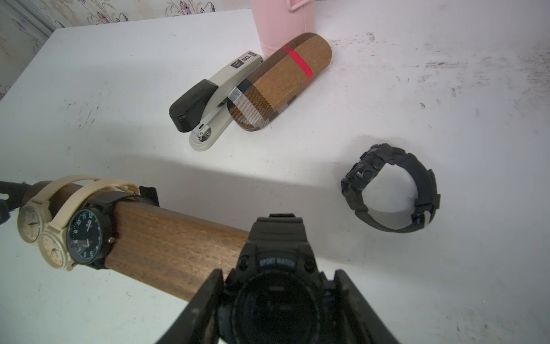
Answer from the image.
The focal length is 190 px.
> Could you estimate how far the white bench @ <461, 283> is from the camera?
16.7 cm
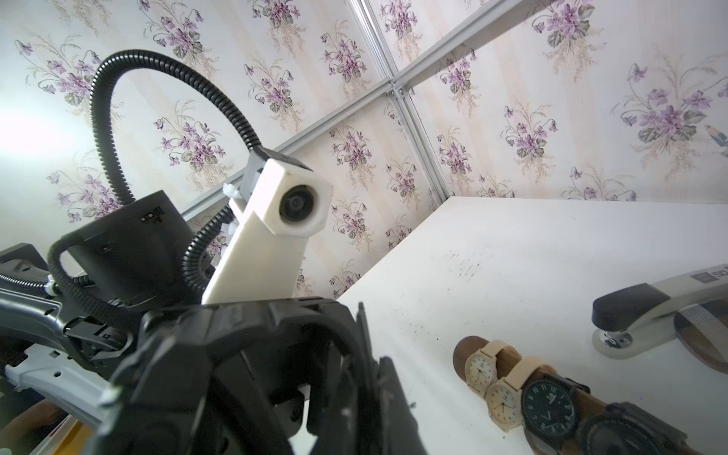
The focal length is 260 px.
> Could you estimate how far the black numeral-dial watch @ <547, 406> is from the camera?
21.5 cm
